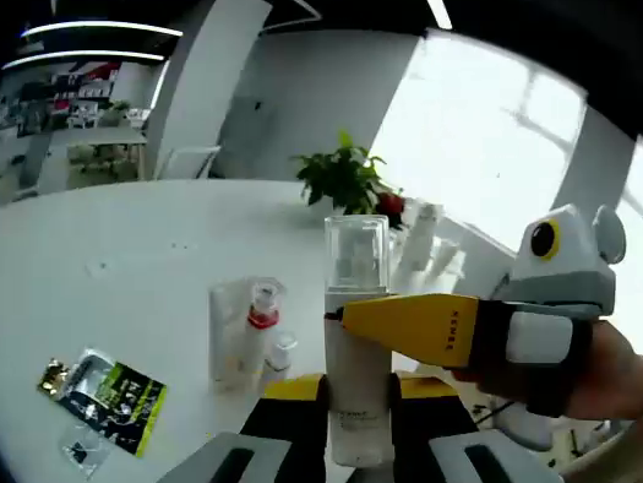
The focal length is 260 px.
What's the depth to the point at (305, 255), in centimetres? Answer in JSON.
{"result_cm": 78}
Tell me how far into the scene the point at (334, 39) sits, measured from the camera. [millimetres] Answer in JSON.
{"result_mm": 2319}
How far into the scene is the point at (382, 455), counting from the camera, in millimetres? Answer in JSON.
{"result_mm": 84}
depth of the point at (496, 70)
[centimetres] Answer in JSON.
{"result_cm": 157}
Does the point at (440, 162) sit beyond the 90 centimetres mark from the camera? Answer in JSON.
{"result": true}
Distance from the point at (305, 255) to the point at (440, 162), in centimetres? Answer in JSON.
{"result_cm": 183}
